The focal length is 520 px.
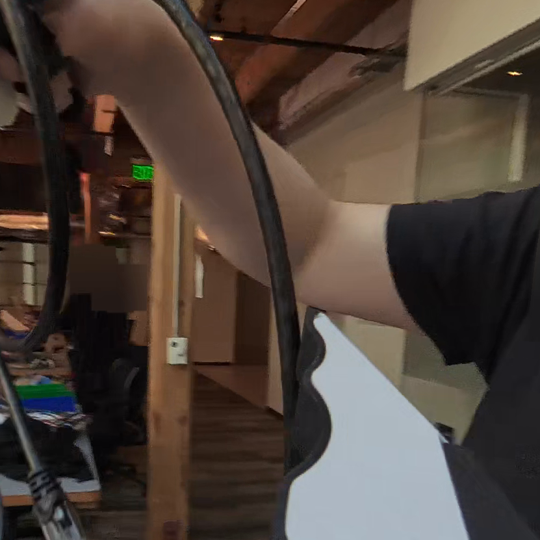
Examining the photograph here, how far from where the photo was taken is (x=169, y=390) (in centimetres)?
245.8

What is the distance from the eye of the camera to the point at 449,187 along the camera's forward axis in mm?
3196

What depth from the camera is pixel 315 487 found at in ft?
0.260

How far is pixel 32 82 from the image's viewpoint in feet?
0.536

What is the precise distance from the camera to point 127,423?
127.35 inches

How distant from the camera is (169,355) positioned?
7.912ft

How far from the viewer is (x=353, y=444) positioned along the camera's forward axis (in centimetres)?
9.0

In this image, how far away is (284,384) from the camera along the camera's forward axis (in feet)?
0.477

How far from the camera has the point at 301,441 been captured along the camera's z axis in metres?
0.104
